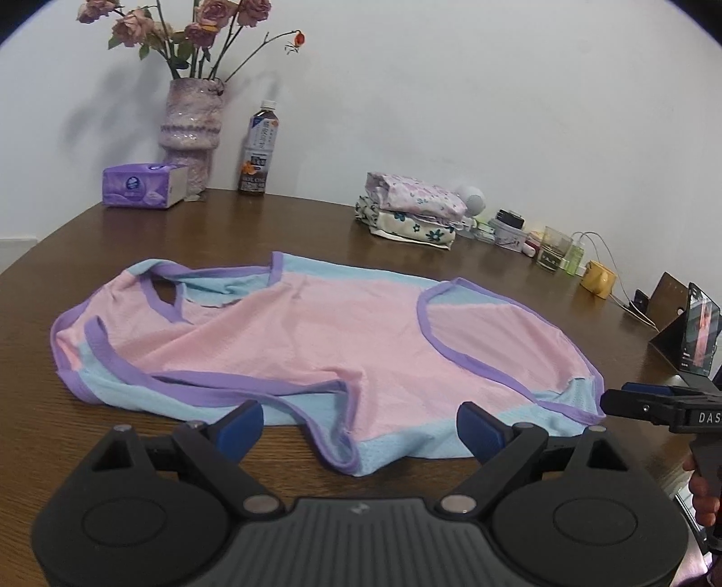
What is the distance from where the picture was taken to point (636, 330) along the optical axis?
607 millimetres

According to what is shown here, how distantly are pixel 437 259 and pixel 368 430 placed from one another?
0.424 metres

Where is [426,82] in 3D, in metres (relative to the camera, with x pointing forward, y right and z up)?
(0.644, 0.160, 0.592)

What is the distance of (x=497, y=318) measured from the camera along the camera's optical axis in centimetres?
39.7

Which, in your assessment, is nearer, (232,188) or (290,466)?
(290,466)

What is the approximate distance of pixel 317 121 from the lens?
2.142 feet

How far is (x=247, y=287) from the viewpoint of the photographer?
30.1 centimetres

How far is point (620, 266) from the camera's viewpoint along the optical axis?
3.673 ft

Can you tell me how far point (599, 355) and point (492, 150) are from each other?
640 millimetres

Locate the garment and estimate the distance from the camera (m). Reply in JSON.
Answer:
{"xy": [289, 342], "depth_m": 0.249}

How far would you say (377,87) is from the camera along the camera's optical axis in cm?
63.3

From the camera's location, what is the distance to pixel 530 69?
0.644m

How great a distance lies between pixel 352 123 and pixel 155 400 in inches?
28.71

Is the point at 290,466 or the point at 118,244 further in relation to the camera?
the point at 118,244

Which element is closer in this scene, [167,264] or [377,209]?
[167,264]

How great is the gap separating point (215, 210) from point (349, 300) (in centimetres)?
34.4

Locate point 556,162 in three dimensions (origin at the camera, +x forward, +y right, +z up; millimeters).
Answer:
(819, 607, 509)

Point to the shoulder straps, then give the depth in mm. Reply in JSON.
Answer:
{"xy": [111, 360], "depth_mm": 159}

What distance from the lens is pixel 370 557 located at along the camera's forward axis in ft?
0.151
